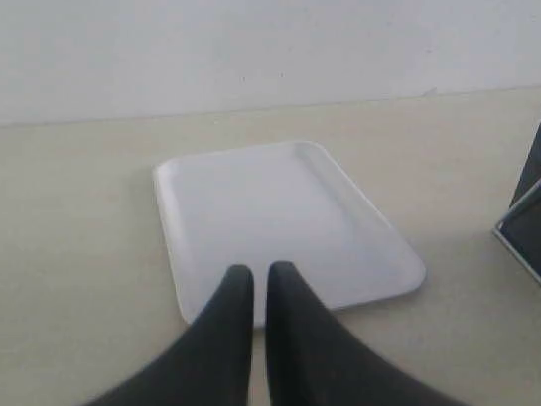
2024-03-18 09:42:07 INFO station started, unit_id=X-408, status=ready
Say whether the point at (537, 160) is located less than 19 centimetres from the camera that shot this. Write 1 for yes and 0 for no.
0
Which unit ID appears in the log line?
The unit ID in the log line is X-408.
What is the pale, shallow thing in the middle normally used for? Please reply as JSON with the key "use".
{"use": "holding or carrying small items"}
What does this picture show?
It shows an empty white tray on a pale surface, with two dark gripper fingers reaching in from the bottom.
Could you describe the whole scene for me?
A shallow white tray with rounded corners sits empty on a light beige surface, with a plain pale wall behind it. Two dark, blurry gripper fingers rise from the bottom edge, and part of a dark object with a lighter edge is visible at the right.
